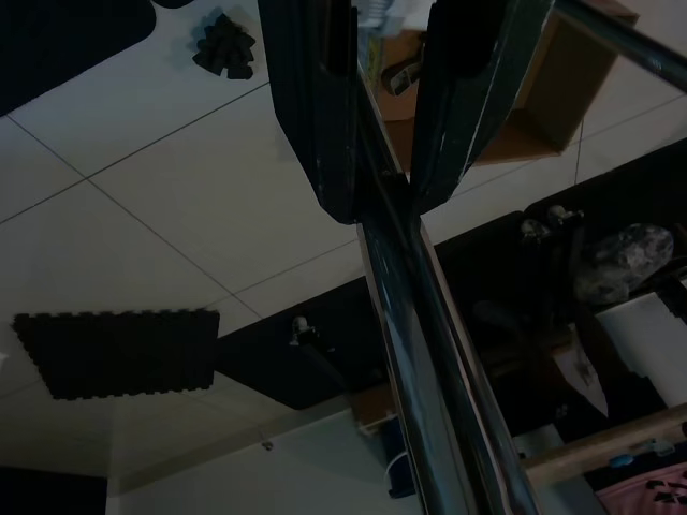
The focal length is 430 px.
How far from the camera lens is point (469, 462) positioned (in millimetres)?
75

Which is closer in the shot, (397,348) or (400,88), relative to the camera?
(397,348)

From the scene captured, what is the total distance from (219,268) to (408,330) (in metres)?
1.118

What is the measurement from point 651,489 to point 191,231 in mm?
1467

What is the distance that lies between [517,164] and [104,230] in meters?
1.031

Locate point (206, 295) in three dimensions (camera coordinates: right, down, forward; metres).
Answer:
(-0.384, 0.102, 1.232)

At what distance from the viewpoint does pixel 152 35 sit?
685 mm

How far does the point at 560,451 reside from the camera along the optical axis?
88.1 centimetres

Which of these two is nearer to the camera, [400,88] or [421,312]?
[421,312]

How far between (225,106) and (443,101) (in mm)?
821

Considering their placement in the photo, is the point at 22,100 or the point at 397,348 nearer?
the point at 397,348

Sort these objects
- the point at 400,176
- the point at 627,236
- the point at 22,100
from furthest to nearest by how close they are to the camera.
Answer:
the point at 627,236 → the point at 22,100 → the point at 400,176

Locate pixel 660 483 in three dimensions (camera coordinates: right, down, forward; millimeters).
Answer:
(928, 645, 1199)

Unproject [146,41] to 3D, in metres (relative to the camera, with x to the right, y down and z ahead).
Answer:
(-0.312, -0.356, 0.688)

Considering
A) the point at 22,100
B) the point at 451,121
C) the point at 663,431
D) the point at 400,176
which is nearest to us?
the point at 451,121

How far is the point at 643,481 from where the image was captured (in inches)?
47.81

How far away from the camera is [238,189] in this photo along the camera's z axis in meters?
0.963

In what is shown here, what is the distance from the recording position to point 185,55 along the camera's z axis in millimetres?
721

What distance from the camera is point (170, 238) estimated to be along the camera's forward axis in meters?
1.024

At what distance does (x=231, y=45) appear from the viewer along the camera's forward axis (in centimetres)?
68.3

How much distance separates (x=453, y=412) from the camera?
7.9cm

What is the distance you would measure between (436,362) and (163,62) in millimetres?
797

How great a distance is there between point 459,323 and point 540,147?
36.18 inches
